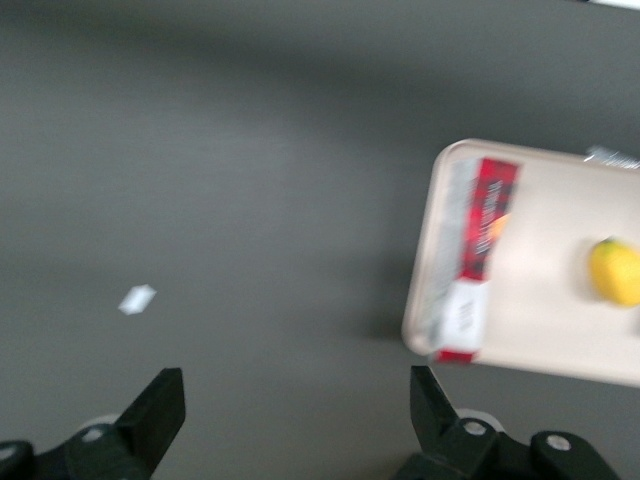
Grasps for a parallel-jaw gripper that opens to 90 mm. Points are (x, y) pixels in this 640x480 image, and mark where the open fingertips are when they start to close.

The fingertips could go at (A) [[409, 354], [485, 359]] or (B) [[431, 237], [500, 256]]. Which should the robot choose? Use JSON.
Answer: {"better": "B", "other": "off_balance"}

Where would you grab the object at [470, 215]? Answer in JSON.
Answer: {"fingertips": [[429, 252], [497, 268]]}

